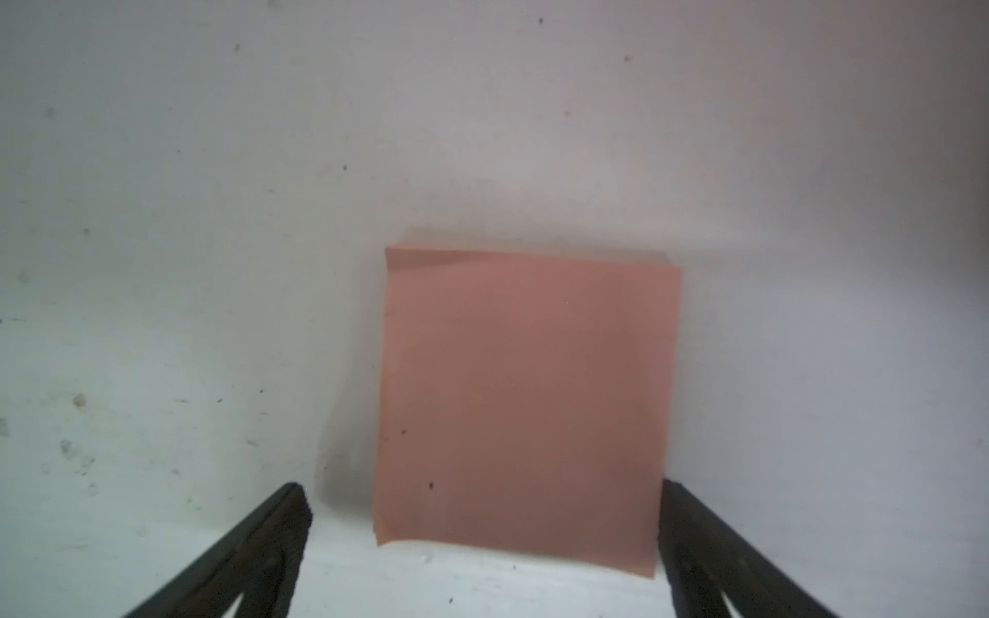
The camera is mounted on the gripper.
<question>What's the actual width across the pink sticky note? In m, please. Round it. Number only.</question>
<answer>0.08</answer>
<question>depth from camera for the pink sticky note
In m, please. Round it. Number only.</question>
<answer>0.09</answer>
